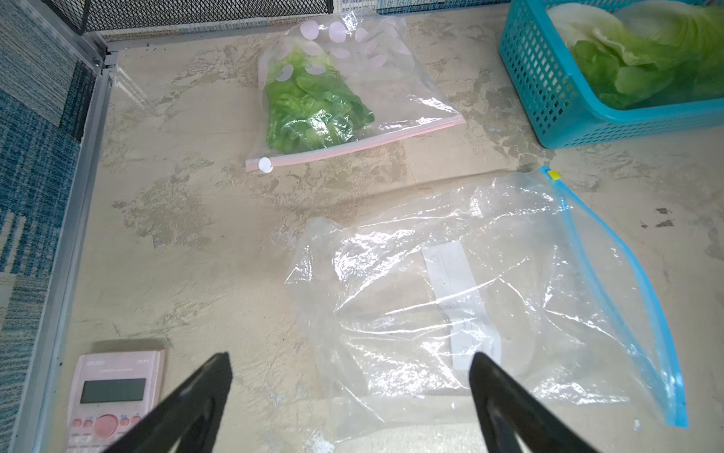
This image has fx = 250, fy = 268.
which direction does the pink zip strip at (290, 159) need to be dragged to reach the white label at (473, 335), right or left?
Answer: Right
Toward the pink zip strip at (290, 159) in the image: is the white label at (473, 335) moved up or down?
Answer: Up
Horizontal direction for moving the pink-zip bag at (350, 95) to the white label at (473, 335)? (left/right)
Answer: Right
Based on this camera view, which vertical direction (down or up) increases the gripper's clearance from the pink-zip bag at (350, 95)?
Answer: Down
